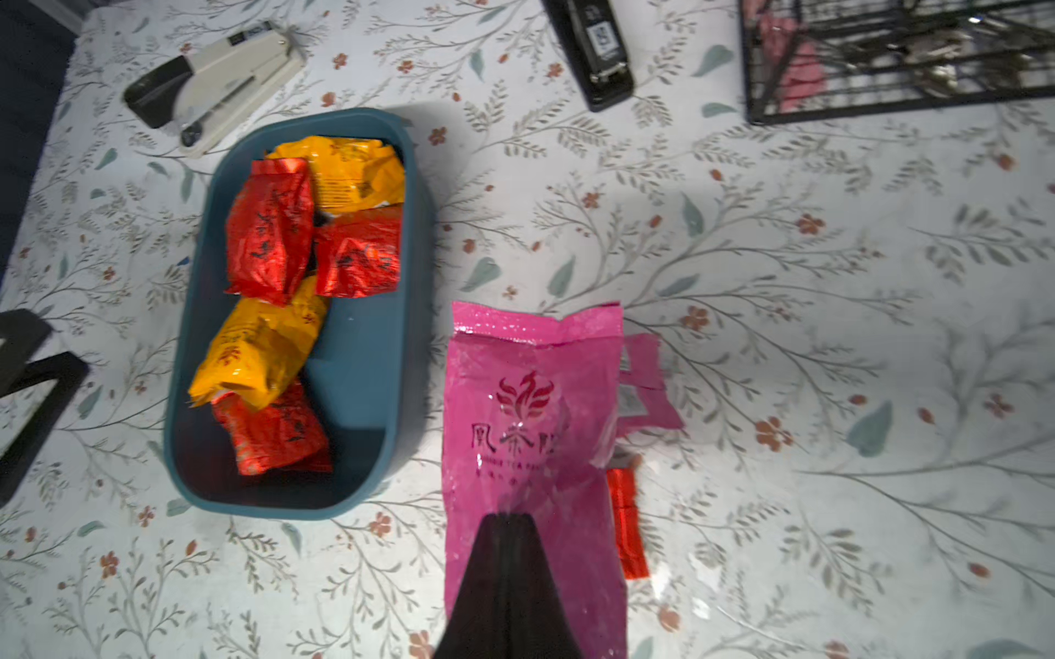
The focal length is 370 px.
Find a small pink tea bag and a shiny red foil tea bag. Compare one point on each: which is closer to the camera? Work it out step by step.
Small pink tea bag: at (646, 410), depth: about 19.3 cm
Shiny red foil tea bag: at (272, 211), depth: about 25.6 cm
Depths: 19.3 < 25.6
Closer: small pink tea bag
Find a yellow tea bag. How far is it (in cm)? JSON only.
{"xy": [261, 344], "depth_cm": 24.5}
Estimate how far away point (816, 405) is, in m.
0.22
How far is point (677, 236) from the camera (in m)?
0.26
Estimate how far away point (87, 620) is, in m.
0.30
